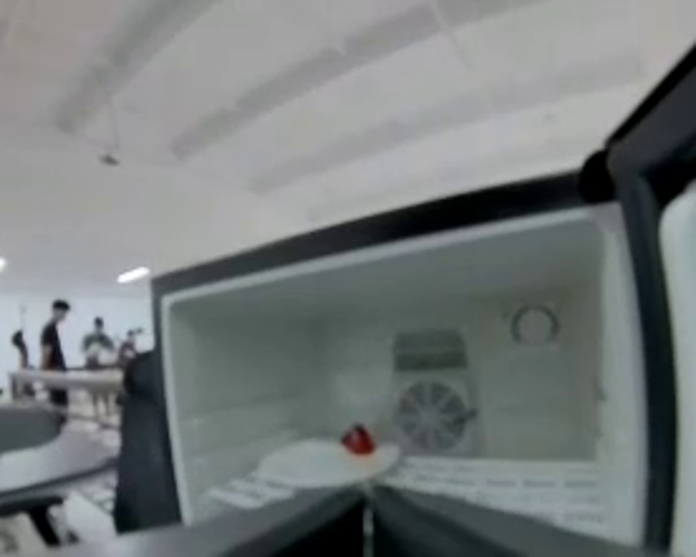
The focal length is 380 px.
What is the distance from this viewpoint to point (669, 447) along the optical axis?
10.2 centimetres

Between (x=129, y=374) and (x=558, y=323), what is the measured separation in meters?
1.291

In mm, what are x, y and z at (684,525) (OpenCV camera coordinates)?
(107, 77, 81)

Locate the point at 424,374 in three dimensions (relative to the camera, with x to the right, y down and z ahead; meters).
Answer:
(0.087, 0.108, 0.416)

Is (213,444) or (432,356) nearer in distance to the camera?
(213,444)

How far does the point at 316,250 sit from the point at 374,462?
0.821ft

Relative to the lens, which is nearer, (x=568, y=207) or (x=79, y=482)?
(x=568, y=207)

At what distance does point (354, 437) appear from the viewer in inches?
15.94

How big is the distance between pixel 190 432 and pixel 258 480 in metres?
0.089

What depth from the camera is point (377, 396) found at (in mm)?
445

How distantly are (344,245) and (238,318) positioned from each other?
211 mm

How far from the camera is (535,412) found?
349 mm

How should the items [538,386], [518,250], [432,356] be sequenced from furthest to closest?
1. [432,356]
2. [538,386]
3. [518,250]

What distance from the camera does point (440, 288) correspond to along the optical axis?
12.78 inches

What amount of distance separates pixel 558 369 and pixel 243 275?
310mm

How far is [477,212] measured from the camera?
19.9cm

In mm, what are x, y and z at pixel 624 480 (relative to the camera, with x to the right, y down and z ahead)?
(149, 107, 160)

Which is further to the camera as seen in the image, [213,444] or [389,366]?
[389,366]

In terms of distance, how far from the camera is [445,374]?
1.324ft

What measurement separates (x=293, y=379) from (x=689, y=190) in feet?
1.456

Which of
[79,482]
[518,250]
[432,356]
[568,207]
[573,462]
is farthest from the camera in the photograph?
[79,482]

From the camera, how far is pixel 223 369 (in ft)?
1.260

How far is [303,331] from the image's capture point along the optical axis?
495mm
